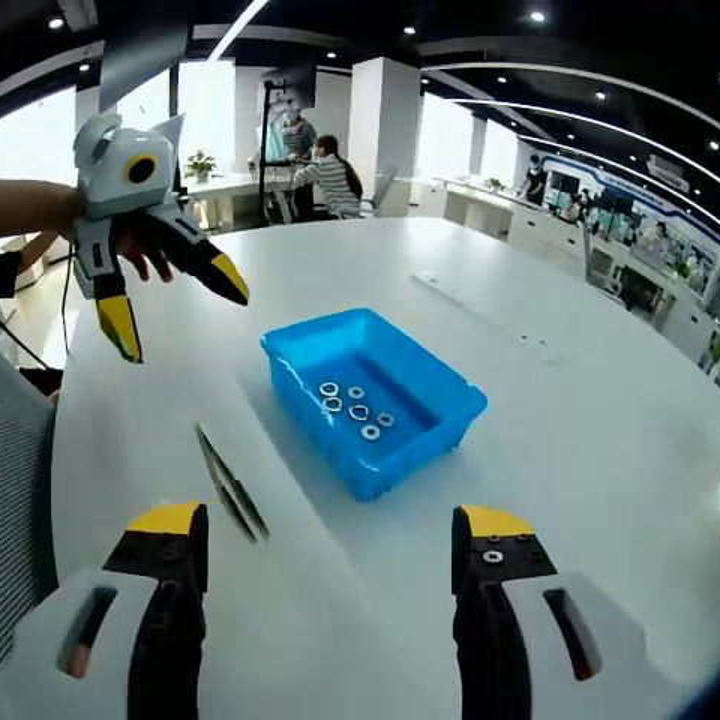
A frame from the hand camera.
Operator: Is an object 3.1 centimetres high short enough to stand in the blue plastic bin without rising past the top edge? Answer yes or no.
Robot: yes
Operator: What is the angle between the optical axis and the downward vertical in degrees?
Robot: 54°
